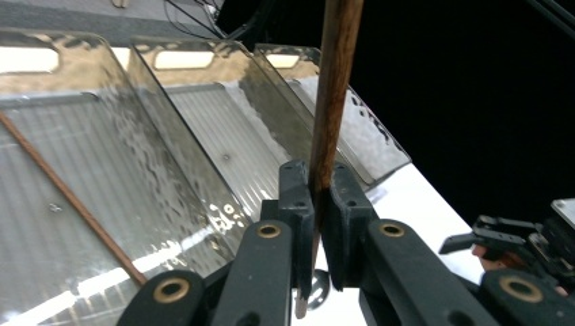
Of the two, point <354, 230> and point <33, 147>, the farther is point <33, 147>.
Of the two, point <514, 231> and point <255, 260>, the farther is point <514, 231>.
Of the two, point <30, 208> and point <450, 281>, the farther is point <30, 208>.
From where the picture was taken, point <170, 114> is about 280 mm away.
